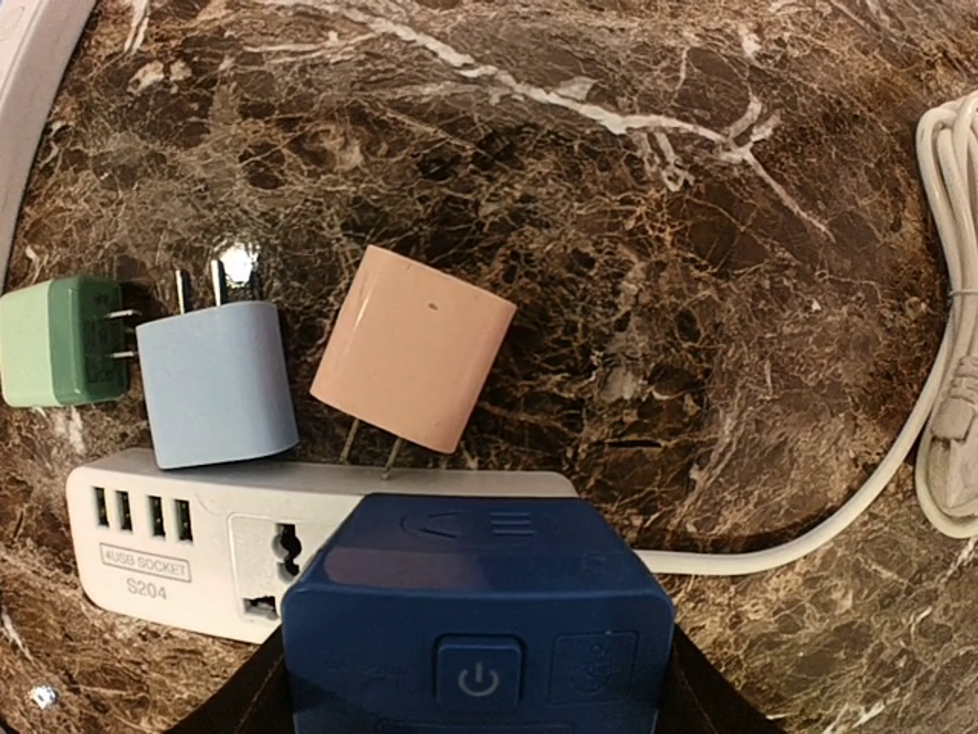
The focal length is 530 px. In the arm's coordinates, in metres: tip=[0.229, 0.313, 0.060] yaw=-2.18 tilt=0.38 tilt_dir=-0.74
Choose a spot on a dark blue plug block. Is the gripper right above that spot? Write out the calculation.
Dark blue plug block: pixel (446, 615)
Where the gripper would land: (476, 634)
Offset right in the picture ~ -0.006 m
Offset up in the picture ~ 0.019 m
Picture right, in the arm's axes = (cos(yaw), sin(yaw)) = (cos(-2.18), sin(-2.18)) = (-0.572, -0.820)
Picture up, in the arm's axes = (-sin(yaw), cos(yaw)) = (0.820, -0.572)
Move = offset right * picture right + offset up * picture up = -0.006 * (-0.572, -0.820) + 0.019 * (0.820, -0.572) = (0.019, -0.006) m
Goal = tip + move = (0.229, 0.313) + (0.019, -0.006) = (0.248, 0.307) m
Length of the move = sqrt(0.019**2 + (-0.006)**2) = 0.01992 m
Lined up (within 0.02 m)? 0.01992 < 0.02, so yes
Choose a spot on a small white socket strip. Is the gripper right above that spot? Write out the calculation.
Small white socket strip: pixel (191, 549)
Where the gripper would land: (476, 634)
Offset right in the picture ~ -0.078 m
Offset up in the picture ~ -0.001 m
Picture right, in the arm's axes = (cos(yaw), sin(yaw)) = (cos(-2.18), sin(-2.18)) = (-0.572, -0.820)
Picture up, in the arm's axes = (-sin(yaw), cos(yaw)) = (0.820, -0.572)
Move = offset right * picture right + offset up * picture up = -0.078 * (-0.572, -0.820) + (-0.001) * (0.820, -0.572) = (0.044, 0.065) m
Goal = tip + move = (0.229, 0.313) + (0.044, 0.065) = (0.273, 0.378) m
Length of the move = sqrt(0.044**2 + 0.065**2) = 0.078 m
Lined up (within 0.02 m)? 0.078 >= 0.02, so no
